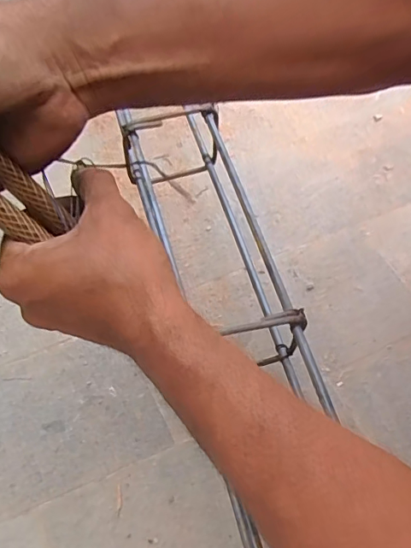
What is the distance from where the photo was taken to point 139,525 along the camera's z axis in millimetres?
380

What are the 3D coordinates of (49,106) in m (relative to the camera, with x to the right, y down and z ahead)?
(-0.083, -0.085, 0.267)

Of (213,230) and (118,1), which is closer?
(118,1)

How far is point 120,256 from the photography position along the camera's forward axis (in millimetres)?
259

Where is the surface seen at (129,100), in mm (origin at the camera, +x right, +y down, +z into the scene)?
(-45, -95, 292)

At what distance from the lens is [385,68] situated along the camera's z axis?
1.022 ft

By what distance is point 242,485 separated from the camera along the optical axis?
21.1cm

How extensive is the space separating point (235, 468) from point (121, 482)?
23.0 centimetres

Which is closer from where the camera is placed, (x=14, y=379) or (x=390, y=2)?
(x=390, y=2)

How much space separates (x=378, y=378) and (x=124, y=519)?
0.28 meters

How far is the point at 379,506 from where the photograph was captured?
0.19 meters

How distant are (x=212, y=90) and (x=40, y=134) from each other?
10.2 centimetres

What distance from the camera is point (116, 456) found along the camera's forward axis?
41.6 centimetres

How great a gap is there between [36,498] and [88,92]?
330 mm

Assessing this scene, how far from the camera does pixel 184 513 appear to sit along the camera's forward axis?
388 millimetres

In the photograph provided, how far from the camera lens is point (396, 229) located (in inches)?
23.14

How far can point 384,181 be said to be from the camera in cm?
63.4

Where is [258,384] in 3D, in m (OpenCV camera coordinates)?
(0.025, 0.054, 0.224)

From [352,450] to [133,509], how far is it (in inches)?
10.01

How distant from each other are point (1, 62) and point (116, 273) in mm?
110

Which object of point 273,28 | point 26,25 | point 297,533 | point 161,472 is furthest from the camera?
point 161,472

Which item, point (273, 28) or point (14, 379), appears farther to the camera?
point (14, 379)

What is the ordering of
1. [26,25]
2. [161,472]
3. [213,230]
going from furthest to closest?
[213,230] → [161,472] → [26,25]
